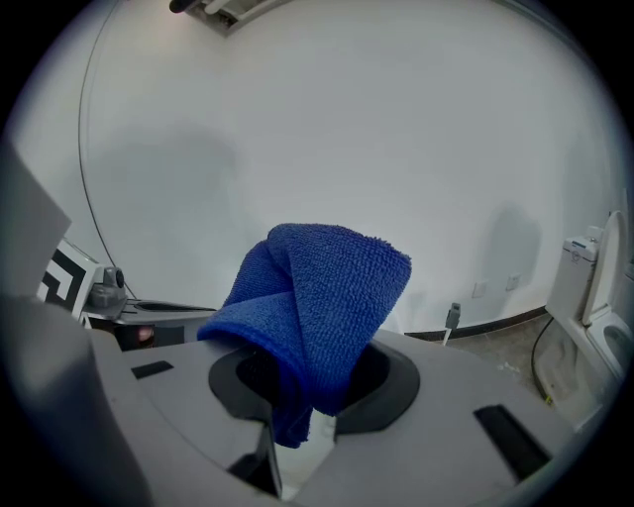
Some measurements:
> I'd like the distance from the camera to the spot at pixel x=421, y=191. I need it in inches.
21 in.
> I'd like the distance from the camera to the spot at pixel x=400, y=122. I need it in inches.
18 in.
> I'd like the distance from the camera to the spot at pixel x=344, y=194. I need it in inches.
25 in.
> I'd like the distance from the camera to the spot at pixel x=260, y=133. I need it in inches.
26 in.
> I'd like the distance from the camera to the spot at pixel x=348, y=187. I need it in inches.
25 in.
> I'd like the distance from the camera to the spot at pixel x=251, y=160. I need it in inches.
28 in.
